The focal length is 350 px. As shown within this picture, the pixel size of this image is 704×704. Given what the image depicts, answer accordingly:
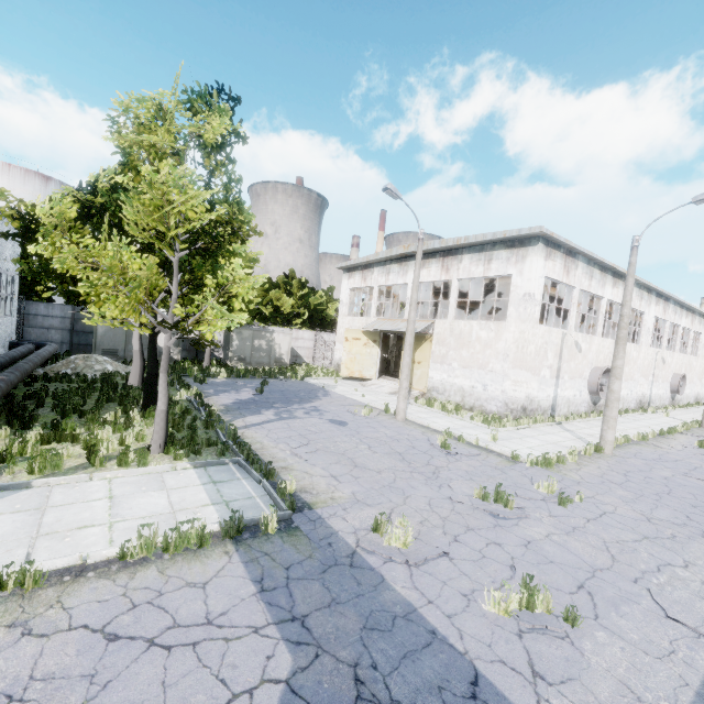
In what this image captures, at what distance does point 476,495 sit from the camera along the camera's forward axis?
893cm

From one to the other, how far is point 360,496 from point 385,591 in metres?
3.05

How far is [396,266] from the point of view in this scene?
27.1 metres

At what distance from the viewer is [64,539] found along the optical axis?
5.69 meters

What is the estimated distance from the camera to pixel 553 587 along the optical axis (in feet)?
19.0

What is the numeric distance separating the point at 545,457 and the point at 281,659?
1096 cm

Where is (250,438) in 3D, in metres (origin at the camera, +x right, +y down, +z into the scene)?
(-3.39, 2.87, 11.72)

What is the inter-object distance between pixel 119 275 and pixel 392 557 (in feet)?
26.9

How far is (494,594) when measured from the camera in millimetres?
5105

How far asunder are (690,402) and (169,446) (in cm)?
5061

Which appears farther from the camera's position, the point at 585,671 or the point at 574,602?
the point at 574,602

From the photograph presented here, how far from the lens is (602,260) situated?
847 inches

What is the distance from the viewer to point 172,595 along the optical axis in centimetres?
479

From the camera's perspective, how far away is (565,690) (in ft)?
13.2

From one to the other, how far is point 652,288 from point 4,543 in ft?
123

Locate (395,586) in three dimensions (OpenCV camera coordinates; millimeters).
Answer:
(669, 3617, 5422)

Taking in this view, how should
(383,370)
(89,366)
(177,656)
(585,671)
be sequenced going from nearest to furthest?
(177,656) → (585,671) → (89,366) → (383,370)

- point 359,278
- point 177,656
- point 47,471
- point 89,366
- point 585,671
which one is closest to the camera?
point 177,656

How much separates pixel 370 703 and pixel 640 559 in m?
6.42

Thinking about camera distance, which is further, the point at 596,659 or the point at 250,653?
the point at 596,659

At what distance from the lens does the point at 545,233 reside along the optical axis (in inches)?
701

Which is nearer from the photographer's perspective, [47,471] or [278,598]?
[278,598]

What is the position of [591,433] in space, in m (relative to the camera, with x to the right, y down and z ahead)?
(12.24, 4.19, 18.02)
